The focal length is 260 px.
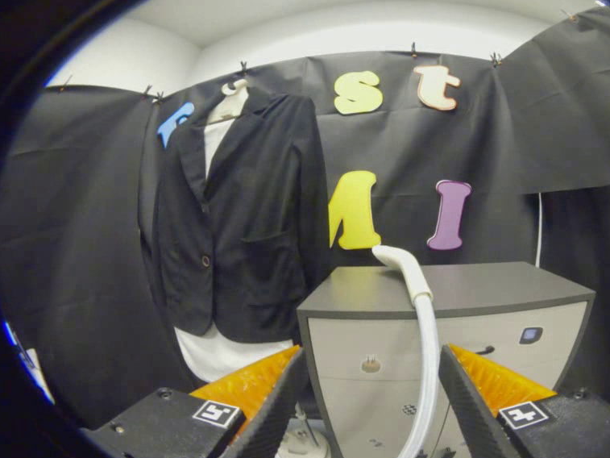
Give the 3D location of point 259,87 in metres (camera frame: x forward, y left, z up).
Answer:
(1.065, 0.281, 0.773)

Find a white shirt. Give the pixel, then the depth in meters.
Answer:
(215, 355), 0.527 meters

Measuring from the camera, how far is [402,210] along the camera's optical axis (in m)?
0.93

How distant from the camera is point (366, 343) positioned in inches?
14.79

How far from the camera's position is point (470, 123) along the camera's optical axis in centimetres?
85.8

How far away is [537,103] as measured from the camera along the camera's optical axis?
575 millimetres

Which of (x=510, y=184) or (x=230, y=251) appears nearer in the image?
(x=230, y=251)

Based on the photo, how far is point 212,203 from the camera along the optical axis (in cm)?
55.5

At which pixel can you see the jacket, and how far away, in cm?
(236, 220), 53.6 cm

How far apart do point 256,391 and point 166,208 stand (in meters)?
0.60

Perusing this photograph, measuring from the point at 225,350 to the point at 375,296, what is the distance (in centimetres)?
38.0

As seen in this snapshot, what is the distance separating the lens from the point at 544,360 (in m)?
0.27

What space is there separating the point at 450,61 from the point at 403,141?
0.65m

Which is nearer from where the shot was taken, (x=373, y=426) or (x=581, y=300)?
(x=581, y=300)

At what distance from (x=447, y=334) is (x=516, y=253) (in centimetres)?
77.9

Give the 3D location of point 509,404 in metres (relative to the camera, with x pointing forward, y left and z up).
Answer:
(0.049, -0.068, -0.074)

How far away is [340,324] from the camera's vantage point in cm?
38.5

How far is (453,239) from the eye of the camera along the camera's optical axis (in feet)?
2.89

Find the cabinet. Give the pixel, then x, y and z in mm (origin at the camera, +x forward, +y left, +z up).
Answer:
(501, 287), at (380, -369, -127)

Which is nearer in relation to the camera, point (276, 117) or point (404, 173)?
point (276, 117)
